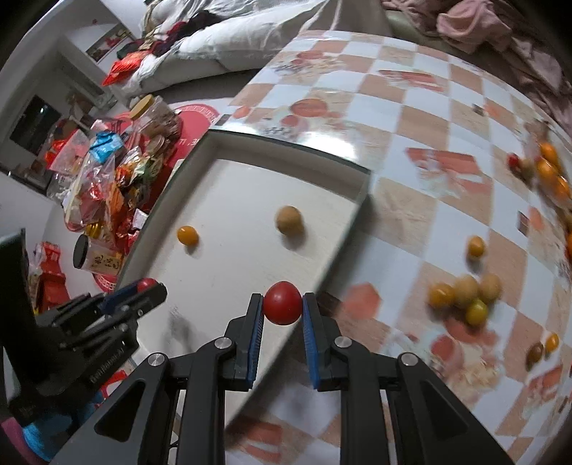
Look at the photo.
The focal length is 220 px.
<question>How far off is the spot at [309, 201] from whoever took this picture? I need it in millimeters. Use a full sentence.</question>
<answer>From where the picture was taken, the spot at [309, 201] is about 213 mm away.</answer>
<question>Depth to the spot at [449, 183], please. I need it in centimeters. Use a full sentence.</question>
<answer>Relative to the camera, the spot at [449, 183] sits at a depth of 17.9 cm.</answer>
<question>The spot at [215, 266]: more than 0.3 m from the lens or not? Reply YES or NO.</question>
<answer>NO</answer>
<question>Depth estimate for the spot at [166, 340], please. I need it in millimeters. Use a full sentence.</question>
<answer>The spot at [166, 340] is at a depth of 203 mm.</answer>
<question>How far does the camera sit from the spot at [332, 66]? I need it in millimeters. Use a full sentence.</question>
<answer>The distance between the lens and the spot at [332, 66] is 287 mm.</answer>
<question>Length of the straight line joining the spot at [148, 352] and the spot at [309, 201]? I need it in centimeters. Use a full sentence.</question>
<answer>The direct distance between the spot at [148, 352] and the spot at [309, 201] works out to 26.1 cm.</answer>
